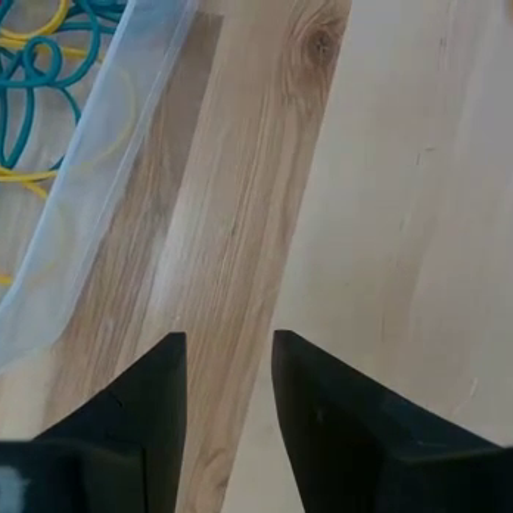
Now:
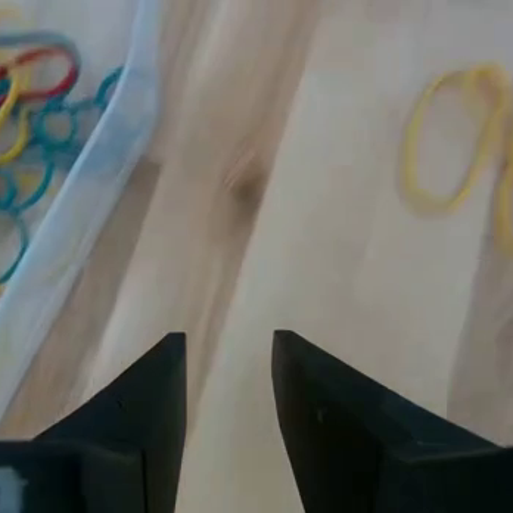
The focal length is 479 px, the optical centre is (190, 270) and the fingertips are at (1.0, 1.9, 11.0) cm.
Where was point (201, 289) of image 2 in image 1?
[274, 160]
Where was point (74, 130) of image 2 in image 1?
out of view
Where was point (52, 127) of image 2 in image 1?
out of view
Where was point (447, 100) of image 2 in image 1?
out of view
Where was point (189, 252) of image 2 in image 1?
[259, 118]
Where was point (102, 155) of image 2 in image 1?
[147, 19]
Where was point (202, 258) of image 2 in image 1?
[274, 123]
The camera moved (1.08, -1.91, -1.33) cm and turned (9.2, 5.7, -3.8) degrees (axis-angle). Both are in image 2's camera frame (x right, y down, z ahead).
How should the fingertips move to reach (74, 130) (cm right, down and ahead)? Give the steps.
Match in image 1: out of view, so can't triangulate
Depth by eye ≈ 20.0 cm
Right of the camera = (x - centre x) × depth / focal length = (74 - 190) × 20.0 / 479 = -4.8 cm
Down from the camera = (y - centre y) × depth / focal length = (130 - 270) × 20.0 / 479 = -5.8 cm
Offset = (right, down, depth) - fingertips = (-4.8, -5.8, 20.0) - (1.0, 1.9, 11.0) = (-5.8, -7.7, 9.0) cm
Between the fingers? no
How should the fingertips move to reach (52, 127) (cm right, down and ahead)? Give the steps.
Match in image 1: out of view, so can't triangulate
Depth by eye ≈ 20.4 cm
Right of the camera = (x - centre x) × depth / focal length = (52 - 190) × 20.4 / 479 = -5.9 cm
Down from the camera = (y - centre y) × depth / focal length = (127 - 270) × 20.4 / 479 = -6.1 cm
Offset = (right, down, depth) - fingertips = (-5.9, -6.1, 20.4) - (1.0, 1.9, 11.0) = (-6.9, -8.0, 9.4) cm
Between the fingers? no
